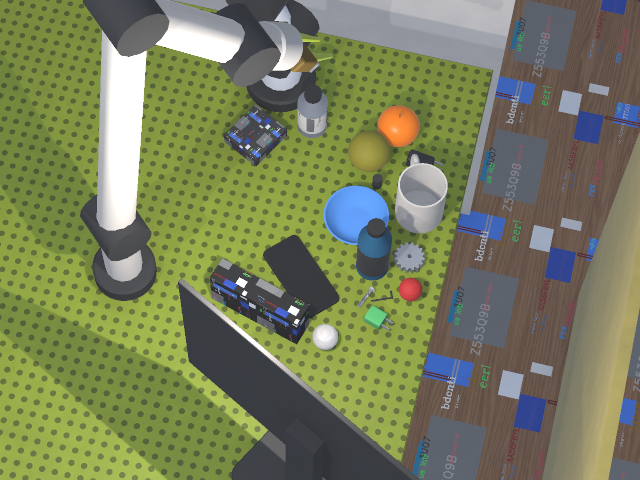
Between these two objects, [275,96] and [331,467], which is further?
[275,96]

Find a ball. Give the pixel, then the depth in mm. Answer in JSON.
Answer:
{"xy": [410, 289], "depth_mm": 2999}

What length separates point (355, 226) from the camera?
3.084 m

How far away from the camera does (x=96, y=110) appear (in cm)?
317.5

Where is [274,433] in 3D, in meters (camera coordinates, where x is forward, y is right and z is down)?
(2.811, -0.071, 0.302)

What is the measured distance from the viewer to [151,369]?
2973mm

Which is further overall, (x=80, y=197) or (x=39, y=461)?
(x=80, y=197)

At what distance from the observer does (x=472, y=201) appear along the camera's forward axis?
4046mm

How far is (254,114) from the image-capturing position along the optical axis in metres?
3.145

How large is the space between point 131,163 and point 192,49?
273 millimetres

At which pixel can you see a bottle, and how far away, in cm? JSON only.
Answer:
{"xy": [373, 250], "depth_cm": 294.3}

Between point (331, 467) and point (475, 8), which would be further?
point (475, 8)

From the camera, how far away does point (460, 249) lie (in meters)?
4.040

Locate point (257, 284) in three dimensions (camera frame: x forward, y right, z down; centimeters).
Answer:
(294.2, -10.2, 7.3)

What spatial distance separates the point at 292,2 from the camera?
304.1 centimetres

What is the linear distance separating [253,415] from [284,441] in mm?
66

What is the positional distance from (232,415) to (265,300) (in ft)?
0.643

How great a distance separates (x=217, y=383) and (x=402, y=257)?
417mm

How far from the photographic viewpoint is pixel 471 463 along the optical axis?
3830mm
